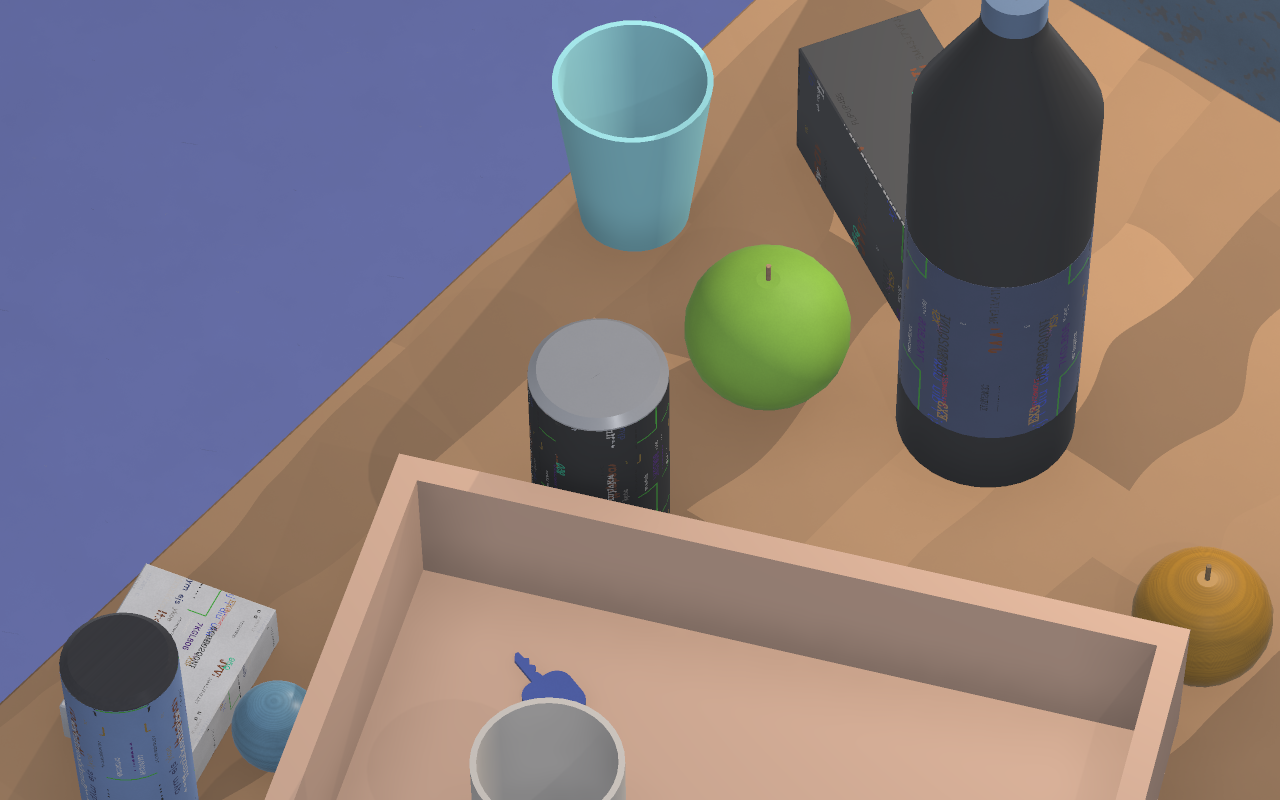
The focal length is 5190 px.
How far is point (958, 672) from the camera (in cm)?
243.2
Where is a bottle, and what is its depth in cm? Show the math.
Position in the image: (997, 248)
Edges: (904, 238), (1091, 247)
Span in the image = sqrt((1091 - 904)^2 + (247 - 238)^2) = 187 px
True span: about 8.7 cm
Distance = focal length * true span / span in the image = 5190 * 8.7 / 187 = 241.5 cm
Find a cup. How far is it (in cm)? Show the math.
Position in the image: (633, 129)
Edges: (619, 21), (668, 241)
Span in the image = sqrt((668 - 619)^2 + (241 - 21)^2) = 225 px
True span: about 11.6 cm
Distance = focal length * true span / span in the image = 5190 * 11.6 / 225 = 267.6 cm
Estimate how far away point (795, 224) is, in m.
2.622
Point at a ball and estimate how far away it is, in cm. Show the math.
Position in the image: (266, 722)
Edges: (247, 761), (278, 680)
Span in the image = sqrt((278 - 247)^2 + (761 - 680)^2) = 87 px
True span: about 4.0 cm
Distance = focal length * true span / span in the image = 5190 * 4.0 / 87 = 238.6 cm
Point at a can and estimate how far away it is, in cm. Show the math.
Position in the image: (601, 413)
Edges: (598, 318), (598, 497)
Span in the image = 497 - 318 = 179 px
True span: about 8.4 cm
Distance = focal length * true span / span in the image = 5190 * 8.4 / 179 = 243.6 cm
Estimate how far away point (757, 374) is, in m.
2.501
